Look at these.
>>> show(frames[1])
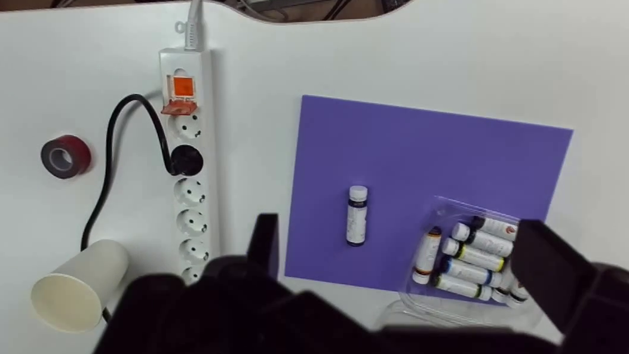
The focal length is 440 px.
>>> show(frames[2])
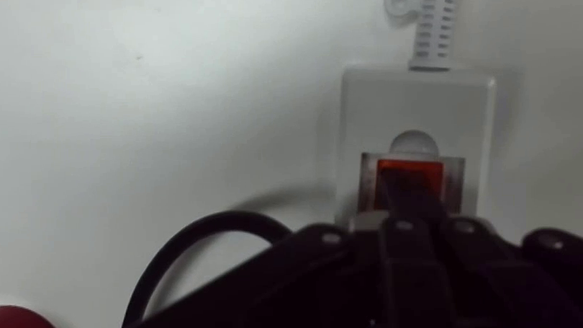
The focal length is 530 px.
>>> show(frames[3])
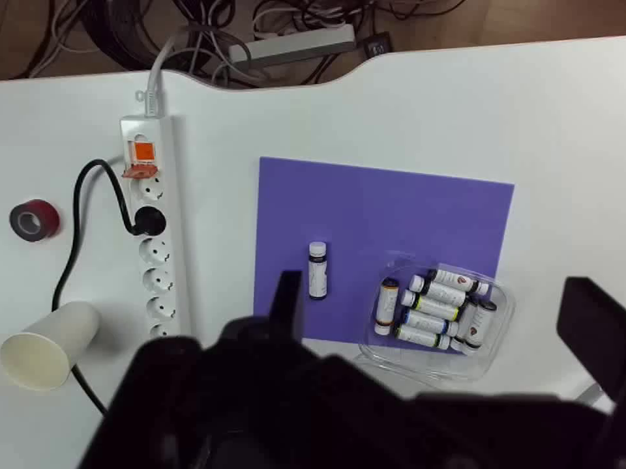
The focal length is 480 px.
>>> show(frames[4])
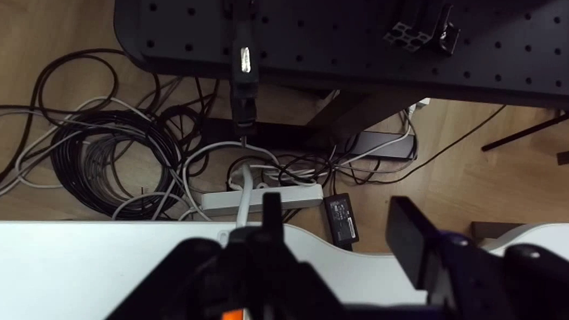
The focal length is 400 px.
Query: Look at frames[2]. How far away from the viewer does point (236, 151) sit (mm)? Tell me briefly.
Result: Looks like 214 mm.
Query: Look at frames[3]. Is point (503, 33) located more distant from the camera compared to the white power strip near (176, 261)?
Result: Yes.
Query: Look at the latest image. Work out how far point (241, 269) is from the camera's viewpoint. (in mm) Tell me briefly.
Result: Its depth is about 116 mm.
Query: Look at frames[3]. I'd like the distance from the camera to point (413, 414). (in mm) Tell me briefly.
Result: Approximately 79 mm.
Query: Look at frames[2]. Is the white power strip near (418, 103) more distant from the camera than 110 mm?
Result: Yes.
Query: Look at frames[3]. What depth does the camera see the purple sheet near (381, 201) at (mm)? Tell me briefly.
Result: Roughly 615 mm from the viewpoint.
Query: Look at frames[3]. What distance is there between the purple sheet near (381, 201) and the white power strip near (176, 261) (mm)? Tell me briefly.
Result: It comes to 280 mm.
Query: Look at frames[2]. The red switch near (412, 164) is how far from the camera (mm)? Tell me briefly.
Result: The depth is 168 mm.
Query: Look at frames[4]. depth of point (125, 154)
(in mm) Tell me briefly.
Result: About 1028 mm.
